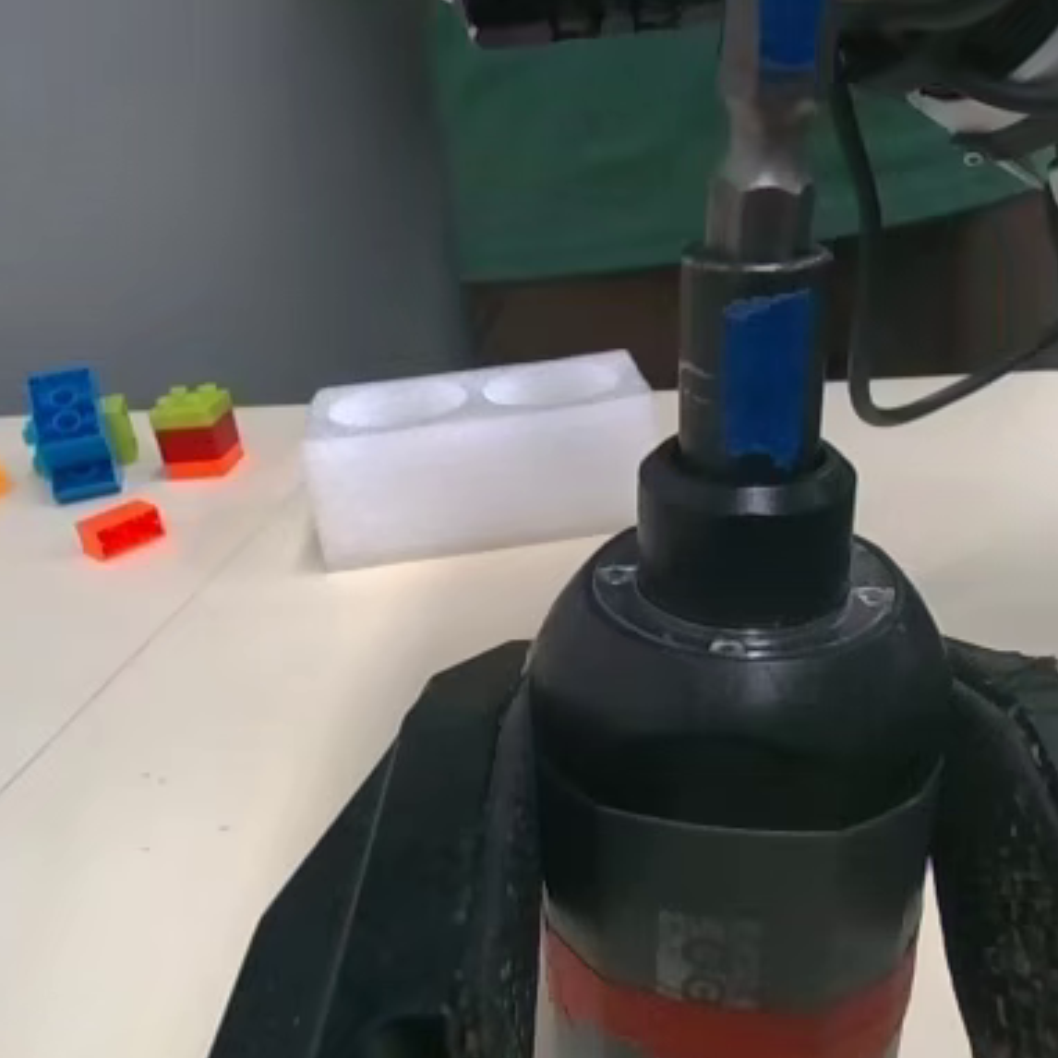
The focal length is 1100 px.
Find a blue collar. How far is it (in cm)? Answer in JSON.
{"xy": [768, 372], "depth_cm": 7.0}
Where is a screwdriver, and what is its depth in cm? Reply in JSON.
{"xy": [732, 818], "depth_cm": 7.2}
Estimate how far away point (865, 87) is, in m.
0.240
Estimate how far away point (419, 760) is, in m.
0.074
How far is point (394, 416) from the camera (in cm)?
45.9
